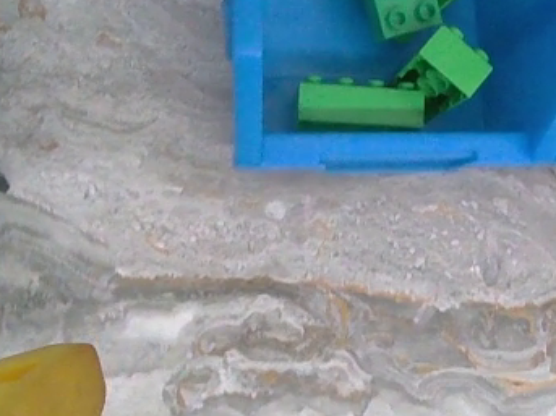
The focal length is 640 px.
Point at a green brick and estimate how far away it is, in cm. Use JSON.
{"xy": [449, 68], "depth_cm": 29.3}
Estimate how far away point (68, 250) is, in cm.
31.9
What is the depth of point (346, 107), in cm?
31.5
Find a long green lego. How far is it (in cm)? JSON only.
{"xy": [346, 104], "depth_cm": 31.5}
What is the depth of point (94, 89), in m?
0.332
